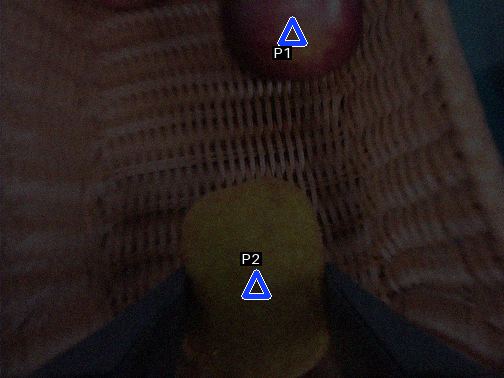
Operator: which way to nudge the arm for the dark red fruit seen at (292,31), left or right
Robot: Right
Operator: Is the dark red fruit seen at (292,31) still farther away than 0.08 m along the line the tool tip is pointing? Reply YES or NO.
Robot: NO
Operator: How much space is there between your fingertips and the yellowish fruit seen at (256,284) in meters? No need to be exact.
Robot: 0.02 m
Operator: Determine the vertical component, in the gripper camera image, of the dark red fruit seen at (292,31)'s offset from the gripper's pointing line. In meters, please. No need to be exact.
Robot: Up: 0.08 m
